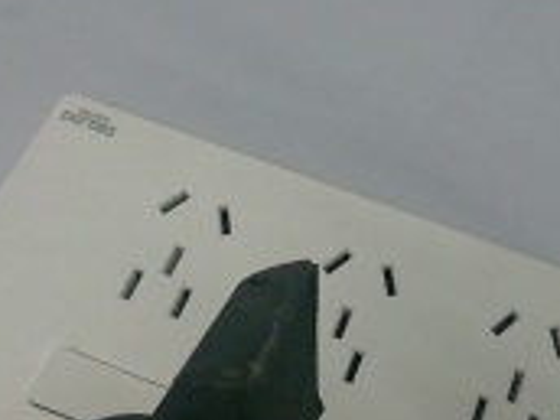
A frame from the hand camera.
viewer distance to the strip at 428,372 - 6.4 inches
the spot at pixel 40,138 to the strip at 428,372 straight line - 4.6 inches
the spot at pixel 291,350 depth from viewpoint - 3.3 inches
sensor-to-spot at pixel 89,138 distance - 7.8 inches
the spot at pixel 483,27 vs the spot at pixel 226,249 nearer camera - the spot at pixel 226,249
